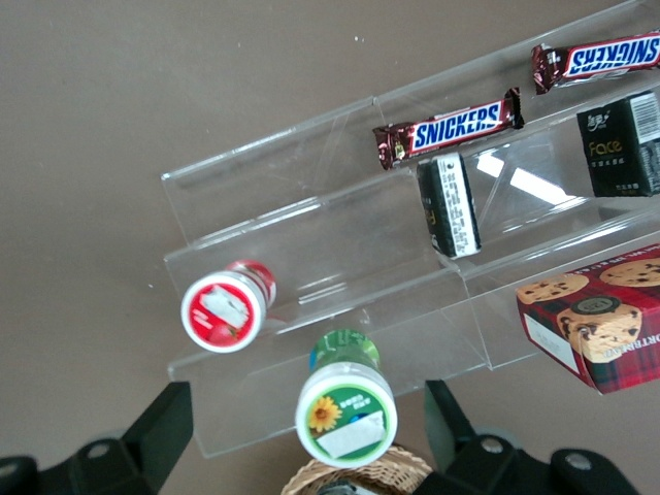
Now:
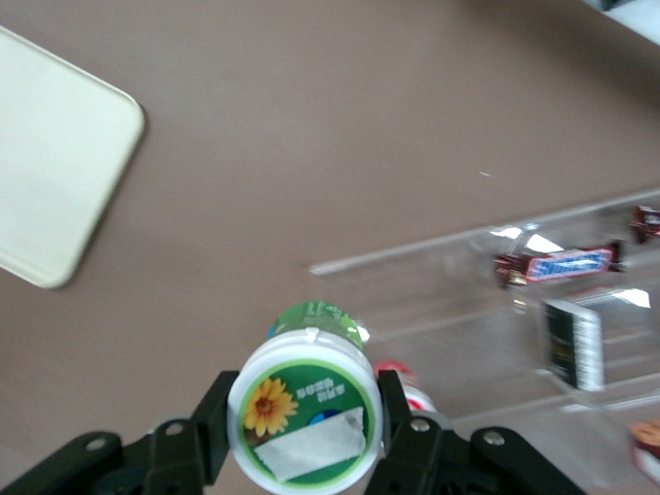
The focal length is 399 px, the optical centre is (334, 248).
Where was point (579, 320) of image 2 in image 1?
[442, 168]
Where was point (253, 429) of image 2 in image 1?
moved
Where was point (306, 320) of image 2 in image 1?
moved
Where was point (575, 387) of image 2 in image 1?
[449, 253]
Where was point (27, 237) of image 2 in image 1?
out of view
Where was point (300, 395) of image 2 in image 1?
moved
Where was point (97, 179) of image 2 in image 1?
out of view
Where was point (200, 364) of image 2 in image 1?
[58, 304]
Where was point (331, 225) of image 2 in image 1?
[181, 121]
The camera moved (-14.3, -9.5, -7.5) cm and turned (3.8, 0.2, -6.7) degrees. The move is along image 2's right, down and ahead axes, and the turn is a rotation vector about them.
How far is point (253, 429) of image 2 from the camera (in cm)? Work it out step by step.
Same point in image 1: it moved, so can't triangulate
Estimated depth: about 13.1 cm
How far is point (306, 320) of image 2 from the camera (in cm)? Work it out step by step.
Same point in image 1: it moved, so can't triangulate
Estimated depth: about 17.1 cm
